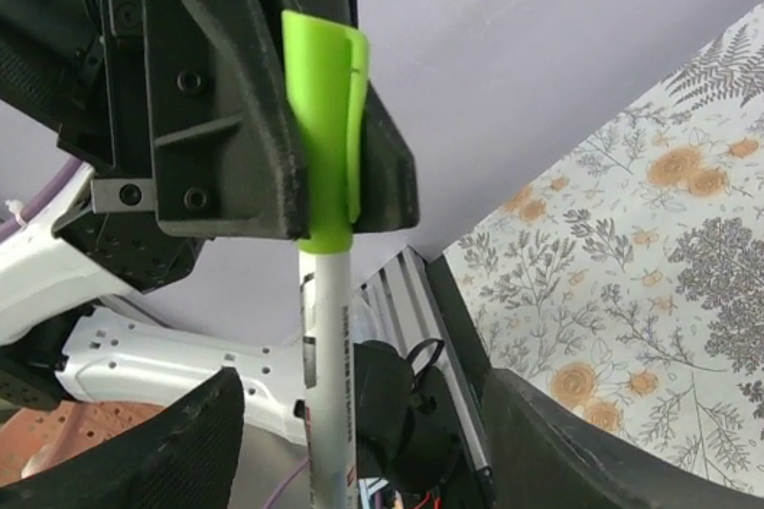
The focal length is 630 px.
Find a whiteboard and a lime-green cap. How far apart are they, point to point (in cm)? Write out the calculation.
Whiteboard: at (527, 36), depth ≈ 62.9 cm
Lime-green cap: at (324, 44), depth ≈ 10.7 cm
Offset across the image ≈ 28.1 cm
Depth offset = 62.9 − 10.7 = 52.2 cm
Straight-line distance = √(offset across the image² + depth offset²) = √(28.1² + 52.2²) = 59.3 cm
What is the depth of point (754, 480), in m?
0.36
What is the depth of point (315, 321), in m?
0.12
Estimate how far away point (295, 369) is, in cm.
45.0
